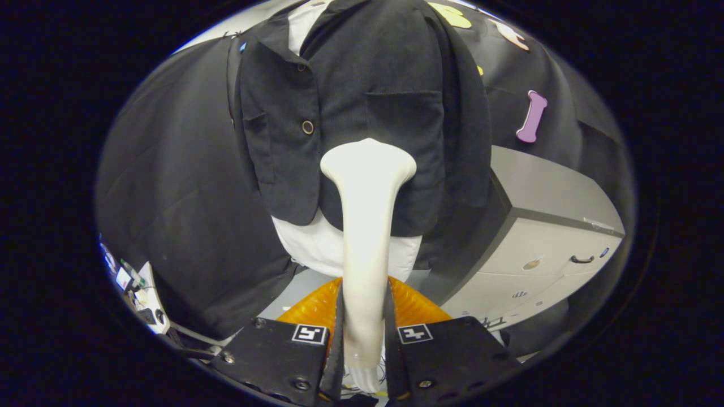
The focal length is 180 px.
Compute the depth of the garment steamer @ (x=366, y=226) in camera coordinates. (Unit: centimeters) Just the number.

12.9

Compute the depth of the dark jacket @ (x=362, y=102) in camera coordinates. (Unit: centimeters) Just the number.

18.9

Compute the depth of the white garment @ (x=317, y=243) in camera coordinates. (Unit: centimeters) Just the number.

33.3

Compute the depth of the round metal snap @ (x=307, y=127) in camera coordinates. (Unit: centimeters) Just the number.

22.6

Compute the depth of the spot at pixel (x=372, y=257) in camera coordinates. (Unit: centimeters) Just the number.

12.0

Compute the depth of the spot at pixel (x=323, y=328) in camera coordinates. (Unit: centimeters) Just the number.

6.1

